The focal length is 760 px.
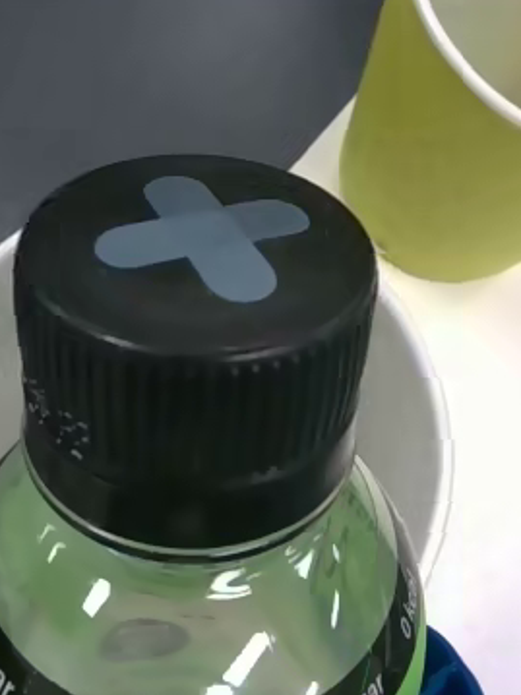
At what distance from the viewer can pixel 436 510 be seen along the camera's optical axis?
0.947 ft

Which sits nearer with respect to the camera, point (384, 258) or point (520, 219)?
point (520, 219)

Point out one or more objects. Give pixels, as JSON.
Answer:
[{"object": "black cap", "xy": [196, 322]}]

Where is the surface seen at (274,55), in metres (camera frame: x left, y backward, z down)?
(-0.023, -1.477, -0.554)

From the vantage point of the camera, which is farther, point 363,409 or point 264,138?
point 264,138

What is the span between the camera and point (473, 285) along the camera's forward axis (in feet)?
1.855

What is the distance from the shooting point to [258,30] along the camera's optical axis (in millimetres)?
1484

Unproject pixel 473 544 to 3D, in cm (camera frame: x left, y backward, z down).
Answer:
(-14.2, -52.0, 13.3)

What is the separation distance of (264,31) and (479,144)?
1234mm

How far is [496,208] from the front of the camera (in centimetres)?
41.4

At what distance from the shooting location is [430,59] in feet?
1.158

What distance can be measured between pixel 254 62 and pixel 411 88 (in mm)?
1163

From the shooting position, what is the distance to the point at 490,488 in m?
0.531

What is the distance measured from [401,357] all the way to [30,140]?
1.223 meters

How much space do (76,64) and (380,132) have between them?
3.704 ft

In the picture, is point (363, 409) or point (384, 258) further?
point (384, 258)

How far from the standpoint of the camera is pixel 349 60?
149.8 centimetres

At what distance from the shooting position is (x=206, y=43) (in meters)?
1.462
